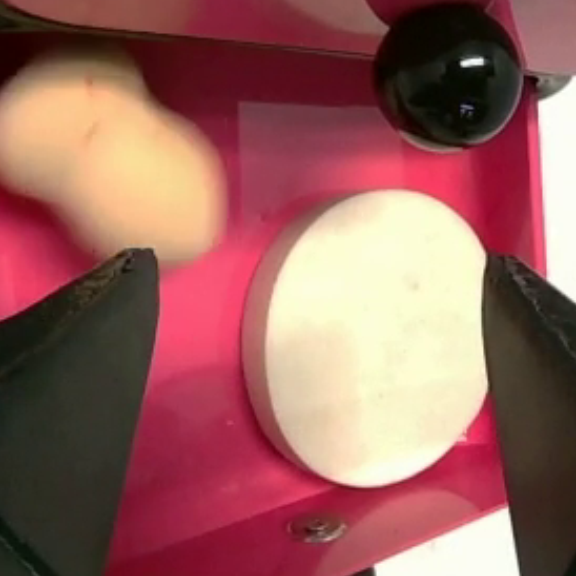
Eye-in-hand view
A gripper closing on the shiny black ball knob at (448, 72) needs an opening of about 3.0 cm.
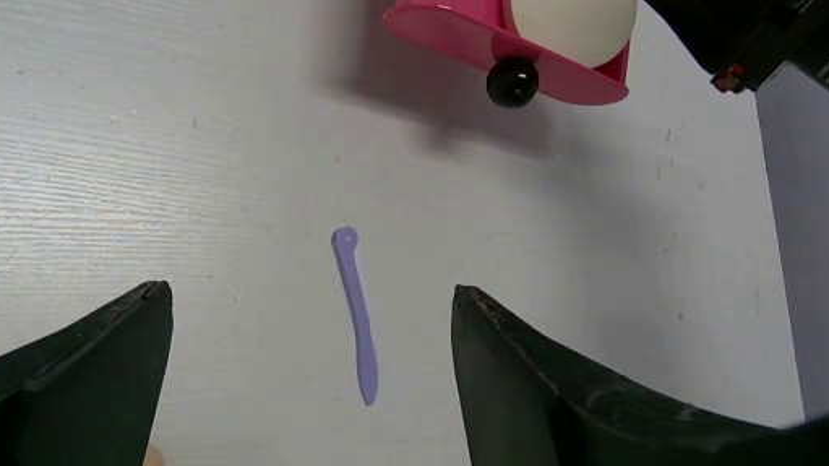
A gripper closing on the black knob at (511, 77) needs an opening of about 2.9 cm.
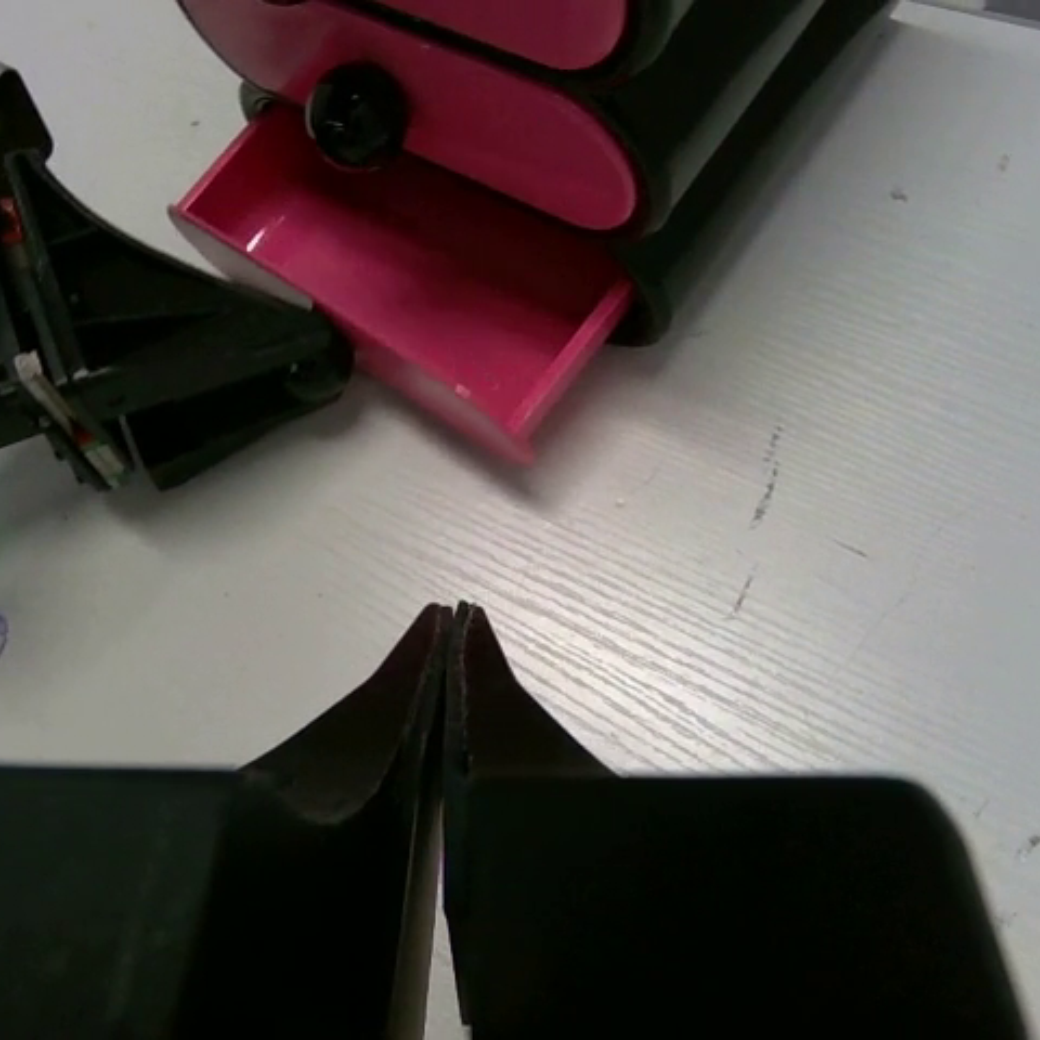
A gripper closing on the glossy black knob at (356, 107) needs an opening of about 2.9 cm.
